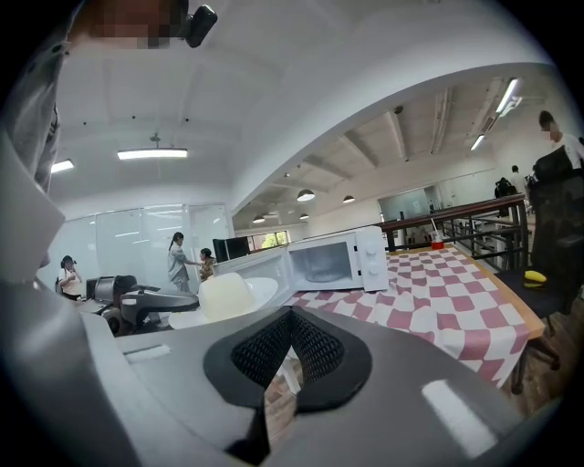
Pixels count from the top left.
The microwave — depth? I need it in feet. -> 2 feet.
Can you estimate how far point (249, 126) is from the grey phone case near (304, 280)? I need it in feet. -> This photo doesn't show any grey phone case.
